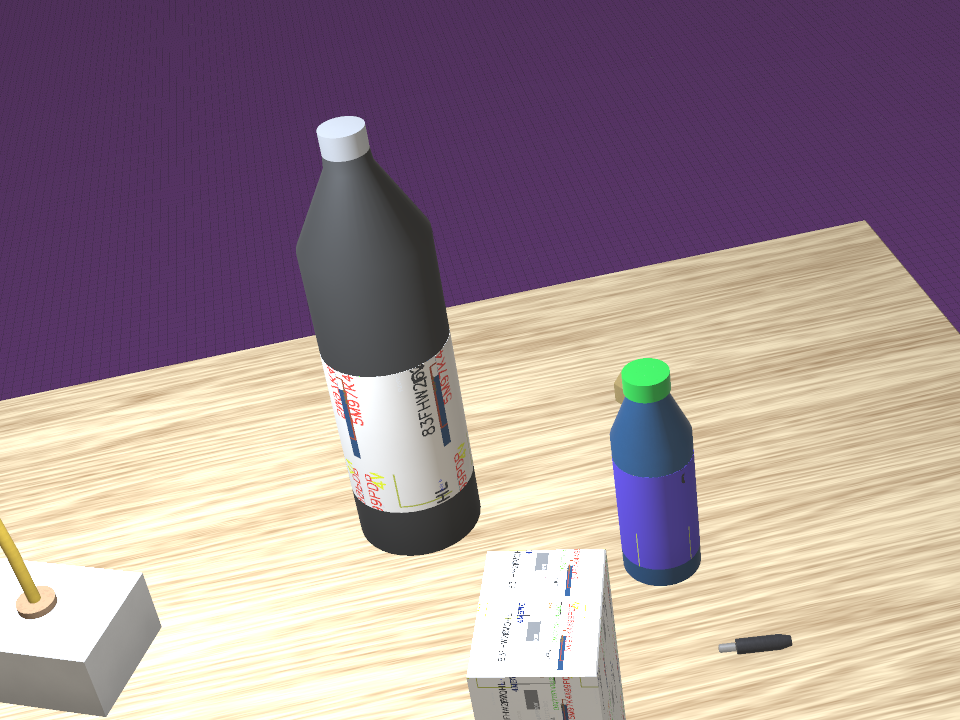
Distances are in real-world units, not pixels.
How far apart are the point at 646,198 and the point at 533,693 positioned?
2.667m

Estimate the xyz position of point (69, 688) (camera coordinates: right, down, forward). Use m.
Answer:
(-0.261, 0.209, 0.943)

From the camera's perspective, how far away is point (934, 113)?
3470 millimetres

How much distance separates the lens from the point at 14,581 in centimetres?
99.3

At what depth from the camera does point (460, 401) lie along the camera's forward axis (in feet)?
3.320

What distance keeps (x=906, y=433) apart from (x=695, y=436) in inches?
5.99

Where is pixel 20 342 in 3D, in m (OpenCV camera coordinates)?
(-0.984, -0.037, 3.175)

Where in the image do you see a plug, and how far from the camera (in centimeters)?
[757, 644], 91.8 centimeters

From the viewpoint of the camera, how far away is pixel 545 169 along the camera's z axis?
3503 mm

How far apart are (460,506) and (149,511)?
253 mm

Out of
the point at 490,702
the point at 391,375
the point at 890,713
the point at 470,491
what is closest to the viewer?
the point at 490,702

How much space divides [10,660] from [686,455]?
448mm

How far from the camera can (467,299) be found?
10.085 feet

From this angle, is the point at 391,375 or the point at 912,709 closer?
the point at 912,709

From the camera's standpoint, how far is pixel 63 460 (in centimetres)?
119.3

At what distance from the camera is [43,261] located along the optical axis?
11.365 feet

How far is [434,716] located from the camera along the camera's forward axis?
916 millimetres

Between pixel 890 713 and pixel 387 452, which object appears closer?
pixel 890 713
